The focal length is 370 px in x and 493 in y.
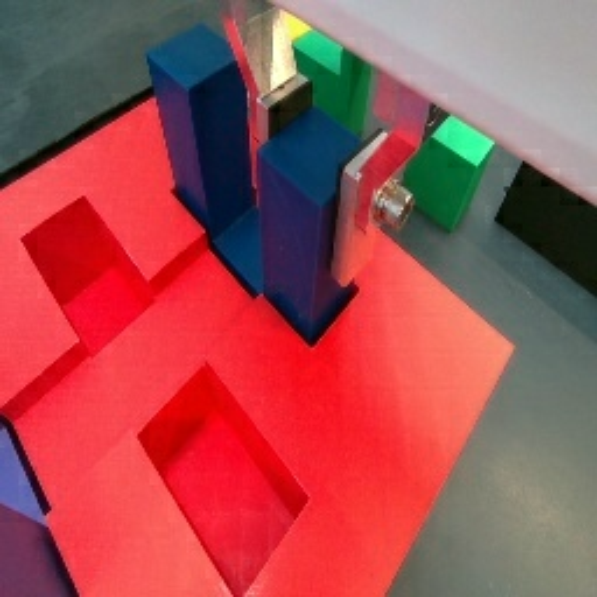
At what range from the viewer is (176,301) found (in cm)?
17.7

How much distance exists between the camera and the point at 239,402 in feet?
0.477

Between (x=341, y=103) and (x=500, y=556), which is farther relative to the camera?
(x=341, y=103)

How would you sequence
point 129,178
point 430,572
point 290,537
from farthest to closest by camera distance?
point 129,178
point 430,572
point 290,537

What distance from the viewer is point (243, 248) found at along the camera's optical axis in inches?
7.68

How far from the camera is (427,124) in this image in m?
0.095

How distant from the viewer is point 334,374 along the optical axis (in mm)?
152

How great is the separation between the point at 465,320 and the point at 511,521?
0.267ft

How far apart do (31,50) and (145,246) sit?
19.9 centimetres

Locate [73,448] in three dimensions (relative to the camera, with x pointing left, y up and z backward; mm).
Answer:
(87, -44, -145)

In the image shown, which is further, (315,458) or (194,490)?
(194,490)

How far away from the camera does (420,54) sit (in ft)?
0.227

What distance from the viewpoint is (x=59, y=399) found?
153mm

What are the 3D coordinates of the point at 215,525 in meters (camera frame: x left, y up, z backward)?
(0.034, -0.077, -0.165)

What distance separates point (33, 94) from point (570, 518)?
402 mm

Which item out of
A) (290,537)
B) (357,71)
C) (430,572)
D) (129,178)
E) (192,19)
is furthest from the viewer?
(192,19)

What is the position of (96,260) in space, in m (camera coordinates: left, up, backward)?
(0.117, 0.019, -0.217)

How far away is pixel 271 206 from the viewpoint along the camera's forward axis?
136 mm

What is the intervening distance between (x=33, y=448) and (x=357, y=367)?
0.437 ft

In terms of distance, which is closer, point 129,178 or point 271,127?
point 271,127

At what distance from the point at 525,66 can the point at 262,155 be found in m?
0.085

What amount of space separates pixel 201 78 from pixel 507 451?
0.204 meters

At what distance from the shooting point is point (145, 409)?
0.153 meters
